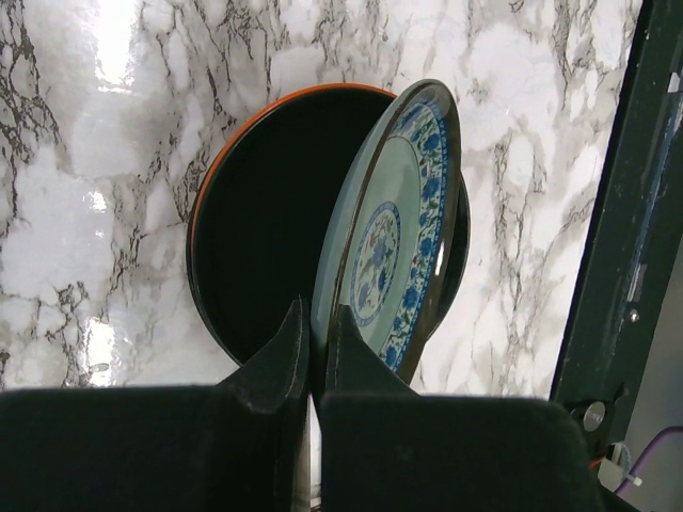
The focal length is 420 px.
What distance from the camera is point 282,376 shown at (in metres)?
0.084

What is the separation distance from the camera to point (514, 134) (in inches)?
11.18

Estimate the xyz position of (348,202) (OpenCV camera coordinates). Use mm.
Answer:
(1, -15, 110)

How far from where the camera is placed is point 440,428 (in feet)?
0.105

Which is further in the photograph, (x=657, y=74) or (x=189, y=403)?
(x=657, y=74)

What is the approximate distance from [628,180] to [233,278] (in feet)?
1.119

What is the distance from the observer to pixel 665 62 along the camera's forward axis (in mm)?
339

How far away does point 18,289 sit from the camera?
0.178 m

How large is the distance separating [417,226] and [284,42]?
0.114m

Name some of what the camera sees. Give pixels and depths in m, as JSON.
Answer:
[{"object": "glossy black plate", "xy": [267, 213], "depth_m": 0.191}]

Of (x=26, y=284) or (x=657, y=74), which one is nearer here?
(x=26, y=284)

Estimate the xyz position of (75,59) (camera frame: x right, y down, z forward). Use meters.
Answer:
(-0.111, -0.083, 0.171)

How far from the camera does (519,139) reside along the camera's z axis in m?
0.286

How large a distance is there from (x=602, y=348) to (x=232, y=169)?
37.2 centimetres

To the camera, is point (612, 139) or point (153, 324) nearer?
point (153, 324)

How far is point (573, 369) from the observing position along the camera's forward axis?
37.0 centimetres

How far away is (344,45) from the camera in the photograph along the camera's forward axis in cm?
21.9

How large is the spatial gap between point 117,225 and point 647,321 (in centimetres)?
45.6
